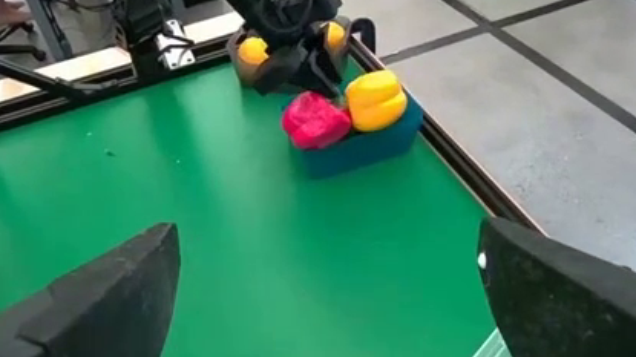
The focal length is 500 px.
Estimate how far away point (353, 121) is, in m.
0.669
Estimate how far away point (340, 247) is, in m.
0.628
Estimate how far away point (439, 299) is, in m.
0.557
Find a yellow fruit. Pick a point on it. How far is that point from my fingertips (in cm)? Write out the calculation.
Where the fingertips would meet: at (323, 242), depth ≈ 10.9 cm
Yellow fruit: at (376, 94), depth ≈ 65.5 cm
Forward = object depth − fingertip depth = 65.5 − 10.9 = 54.6 cm
Right of the fingertips ≈ 12.3 cm
Down from the fingertips ≈ -10.2 cm
Distance = √(forward² + right² + down²) = √(54.6² + 12.3² + (-10.2)²) = 56.9 cm
